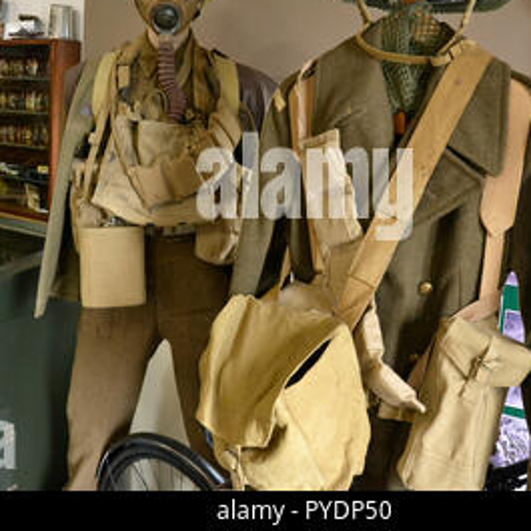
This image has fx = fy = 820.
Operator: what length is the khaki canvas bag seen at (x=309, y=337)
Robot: 0.75 metres.
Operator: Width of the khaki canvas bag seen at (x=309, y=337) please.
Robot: 0.30 metres.
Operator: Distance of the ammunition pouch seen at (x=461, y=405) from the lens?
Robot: 1.25 metres.
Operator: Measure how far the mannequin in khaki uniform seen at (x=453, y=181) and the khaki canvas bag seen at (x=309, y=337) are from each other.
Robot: 0.34 metres.
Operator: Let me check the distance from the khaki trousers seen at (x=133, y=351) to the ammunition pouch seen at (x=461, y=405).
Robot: 0.92 metres.
